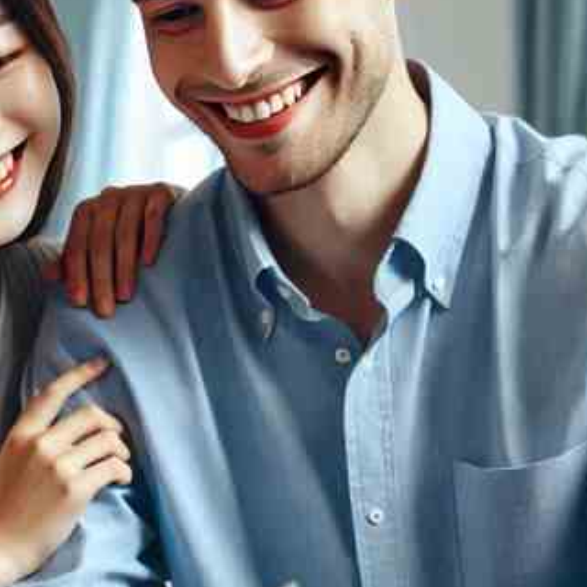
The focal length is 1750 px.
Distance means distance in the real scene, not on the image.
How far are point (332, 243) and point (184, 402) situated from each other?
0.64 feet

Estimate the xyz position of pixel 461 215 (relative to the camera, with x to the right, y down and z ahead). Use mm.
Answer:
(143, -67, 1508)

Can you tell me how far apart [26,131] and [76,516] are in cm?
37

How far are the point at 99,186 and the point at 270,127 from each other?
320 centimetres

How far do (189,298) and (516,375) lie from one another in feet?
1.05

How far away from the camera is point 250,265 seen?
5.07 feet

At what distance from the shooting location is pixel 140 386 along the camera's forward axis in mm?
1522

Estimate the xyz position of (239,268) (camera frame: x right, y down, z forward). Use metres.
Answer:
(-0.05, -0.02, 1.58)

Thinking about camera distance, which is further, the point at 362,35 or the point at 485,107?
the point at 485,107

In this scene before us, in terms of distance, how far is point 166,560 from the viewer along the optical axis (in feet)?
5.11

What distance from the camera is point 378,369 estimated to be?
147 centimetres

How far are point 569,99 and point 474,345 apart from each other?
6.81 feet

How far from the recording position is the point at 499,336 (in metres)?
1.43

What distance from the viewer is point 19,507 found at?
1472 millimetres

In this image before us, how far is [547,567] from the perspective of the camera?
142 cm

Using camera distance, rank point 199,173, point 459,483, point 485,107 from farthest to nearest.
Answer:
point 199,173, point 485,107, point 459,483

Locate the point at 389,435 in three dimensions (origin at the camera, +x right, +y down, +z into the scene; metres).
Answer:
(0.08, 0.12, 1.46)

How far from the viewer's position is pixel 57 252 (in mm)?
1811

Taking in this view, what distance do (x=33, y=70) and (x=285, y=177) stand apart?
11.7 inches

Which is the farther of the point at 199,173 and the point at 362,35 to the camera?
the point at 199,173

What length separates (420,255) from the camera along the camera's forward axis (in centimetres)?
147

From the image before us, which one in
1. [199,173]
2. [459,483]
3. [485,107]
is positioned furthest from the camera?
[199,173]
